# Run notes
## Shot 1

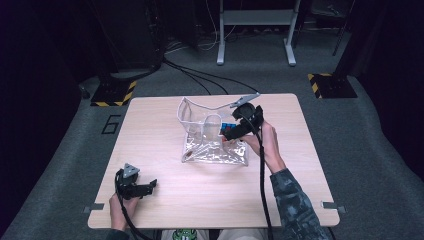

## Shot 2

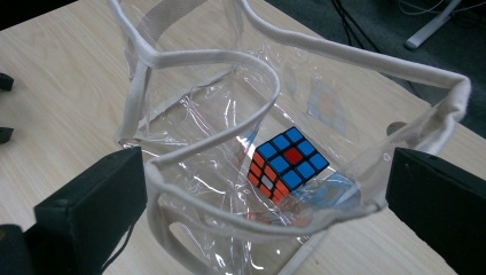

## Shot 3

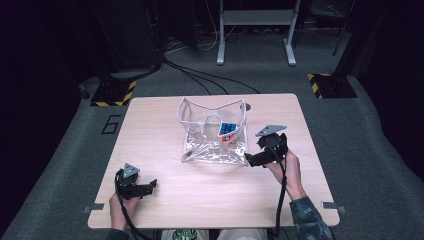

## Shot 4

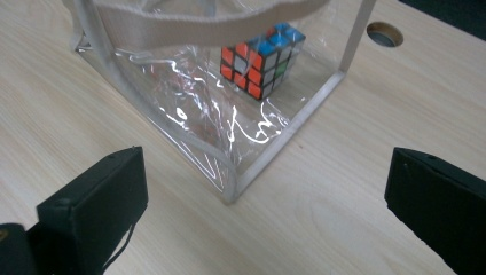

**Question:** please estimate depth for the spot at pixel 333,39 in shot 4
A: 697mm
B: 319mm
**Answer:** B

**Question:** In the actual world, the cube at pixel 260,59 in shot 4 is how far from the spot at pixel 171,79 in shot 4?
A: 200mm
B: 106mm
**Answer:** B

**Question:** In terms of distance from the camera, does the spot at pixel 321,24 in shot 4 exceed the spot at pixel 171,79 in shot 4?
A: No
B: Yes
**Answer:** B

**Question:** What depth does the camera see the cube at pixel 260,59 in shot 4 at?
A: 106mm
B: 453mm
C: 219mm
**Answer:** C

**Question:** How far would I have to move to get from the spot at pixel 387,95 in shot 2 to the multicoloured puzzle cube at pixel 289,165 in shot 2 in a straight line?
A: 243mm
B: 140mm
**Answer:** A

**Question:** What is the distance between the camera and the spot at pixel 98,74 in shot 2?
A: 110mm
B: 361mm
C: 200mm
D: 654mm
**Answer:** B

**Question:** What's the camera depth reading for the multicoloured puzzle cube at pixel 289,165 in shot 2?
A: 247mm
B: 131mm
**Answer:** A

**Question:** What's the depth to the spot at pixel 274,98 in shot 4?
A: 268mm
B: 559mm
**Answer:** A

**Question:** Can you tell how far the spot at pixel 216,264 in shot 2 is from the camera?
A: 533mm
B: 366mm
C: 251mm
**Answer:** C

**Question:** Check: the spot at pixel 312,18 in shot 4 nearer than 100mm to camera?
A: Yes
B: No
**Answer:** B

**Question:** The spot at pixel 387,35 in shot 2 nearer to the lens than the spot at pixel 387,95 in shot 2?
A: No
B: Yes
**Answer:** A

